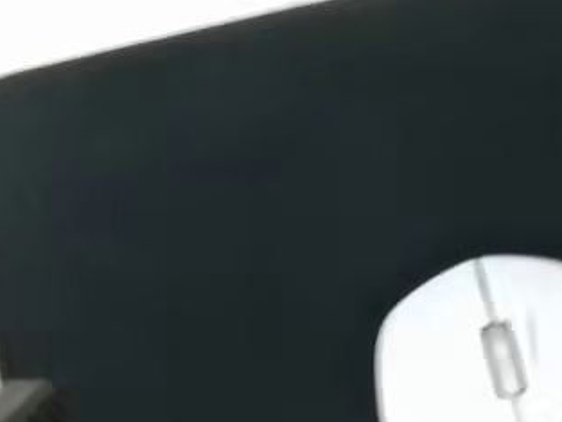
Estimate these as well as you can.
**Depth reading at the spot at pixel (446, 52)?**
24.2 centimetres

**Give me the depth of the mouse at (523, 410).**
23.8 centimetres

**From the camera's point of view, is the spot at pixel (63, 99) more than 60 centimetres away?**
No

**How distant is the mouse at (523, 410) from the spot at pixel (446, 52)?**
8.0 centimetres

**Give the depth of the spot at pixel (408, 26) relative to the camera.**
24.2 centimetres

